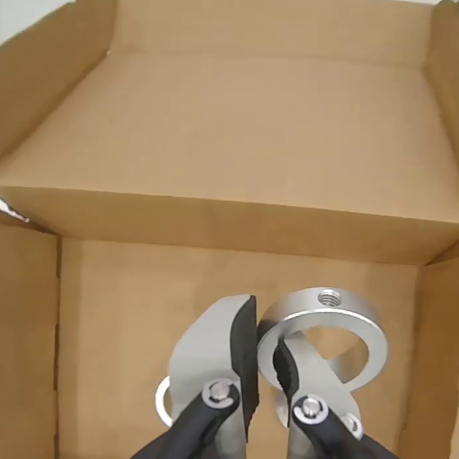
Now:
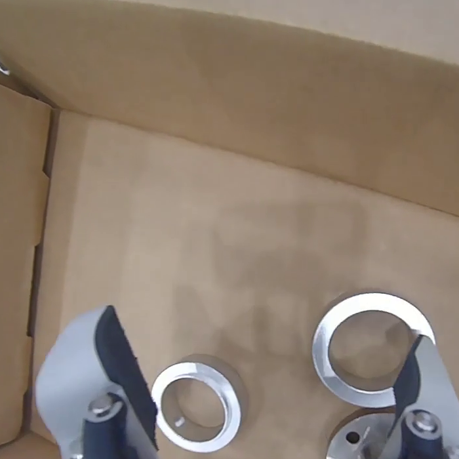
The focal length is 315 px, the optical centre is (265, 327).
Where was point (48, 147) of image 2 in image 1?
[56, 261]
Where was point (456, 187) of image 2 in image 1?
[293, 242]
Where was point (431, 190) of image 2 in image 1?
[284, 246]
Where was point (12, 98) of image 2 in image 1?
[35, 236]
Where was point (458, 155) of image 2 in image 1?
[285, 230]
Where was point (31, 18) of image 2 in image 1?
[60, 197]
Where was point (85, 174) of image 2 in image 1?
[85, 273]
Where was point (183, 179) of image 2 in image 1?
[151, 265]
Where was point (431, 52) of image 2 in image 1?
[254, 200]
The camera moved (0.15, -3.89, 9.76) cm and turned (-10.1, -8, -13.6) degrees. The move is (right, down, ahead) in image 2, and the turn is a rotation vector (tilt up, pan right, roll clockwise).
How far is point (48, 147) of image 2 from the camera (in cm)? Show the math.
Same point in image 1: (56, 261)
Lens distortion: too large to triangulate
Depth by eye ≈ 16.2 cm
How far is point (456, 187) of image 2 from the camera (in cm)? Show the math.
Same point in image 1: (293, 242)
Lens distortion: too large to triangulate
Depth by eye ≈ 10.6 cm
